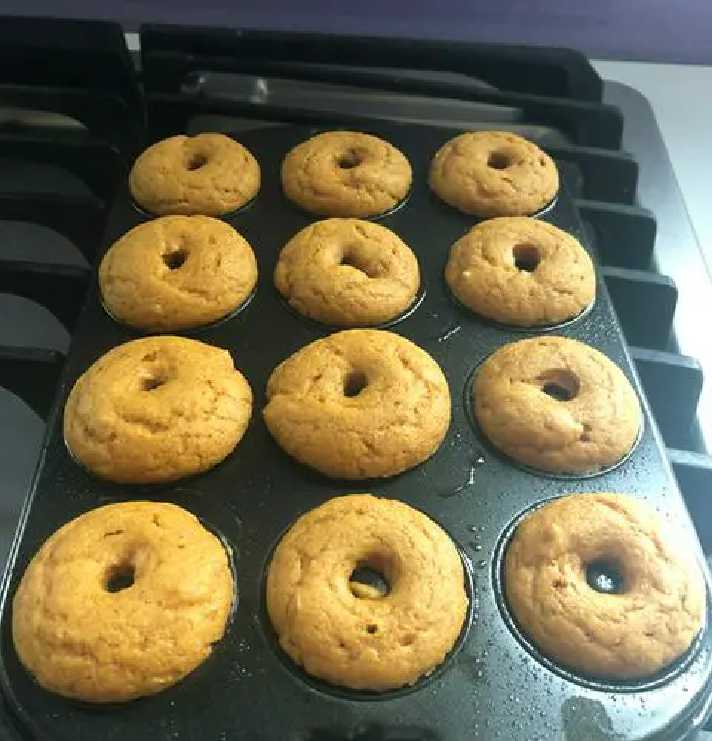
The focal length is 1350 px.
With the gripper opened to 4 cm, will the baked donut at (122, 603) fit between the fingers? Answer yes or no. no
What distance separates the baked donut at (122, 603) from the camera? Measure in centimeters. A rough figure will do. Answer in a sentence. Looking through the camera, the baked donut at (122, 603) is about 45 cm away.
